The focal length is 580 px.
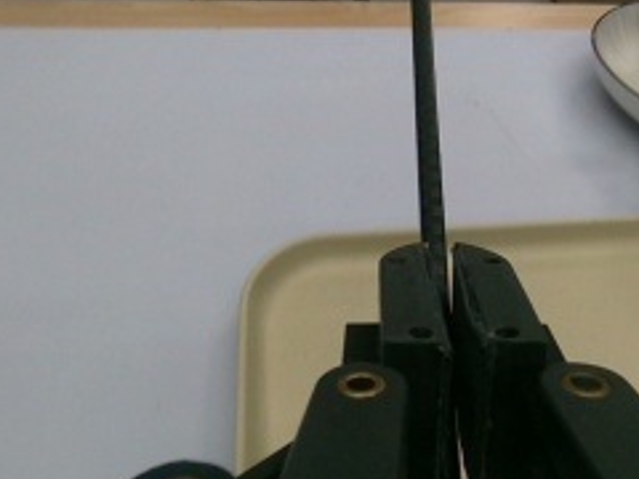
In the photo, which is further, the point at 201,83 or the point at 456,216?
the point at 201,83

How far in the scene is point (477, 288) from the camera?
85 millimetres

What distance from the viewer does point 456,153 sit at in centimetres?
29.3

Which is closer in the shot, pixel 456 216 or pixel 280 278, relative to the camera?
pixel 280 278

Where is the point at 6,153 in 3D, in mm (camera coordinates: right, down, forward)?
(-147, -41, 289)

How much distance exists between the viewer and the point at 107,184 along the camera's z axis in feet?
0.893

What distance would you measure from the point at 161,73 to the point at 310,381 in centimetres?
22.9

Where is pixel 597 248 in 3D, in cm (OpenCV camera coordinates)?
(12.1, 0.4, 23.8)

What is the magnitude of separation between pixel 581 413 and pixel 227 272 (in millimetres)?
184

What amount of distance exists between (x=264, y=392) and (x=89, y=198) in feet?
0.431

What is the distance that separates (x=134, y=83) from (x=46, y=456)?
0.220 m

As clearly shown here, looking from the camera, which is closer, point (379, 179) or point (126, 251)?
point (126, 251)

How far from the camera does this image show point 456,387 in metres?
0.085

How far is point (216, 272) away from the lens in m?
0.234

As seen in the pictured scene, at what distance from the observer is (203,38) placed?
0.381 metres

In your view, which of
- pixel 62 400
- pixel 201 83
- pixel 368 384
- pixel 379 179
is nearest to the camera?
pixel 368 384

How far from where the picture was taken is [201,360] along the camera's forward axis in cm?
20.4

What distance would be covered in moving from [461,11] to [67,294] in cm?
38.4

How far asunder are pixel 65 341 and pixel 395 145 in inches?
6.97

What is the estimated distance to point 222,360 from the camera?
204 mm

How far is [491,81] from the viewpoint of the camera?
34.6 cm

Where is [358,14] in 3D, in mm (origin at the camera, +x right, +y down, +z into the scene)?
(32, -177, 458)

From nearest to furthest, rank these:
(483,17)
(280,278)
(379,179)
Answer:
1. (280,278)
2. (379,179)
3. (483,17)
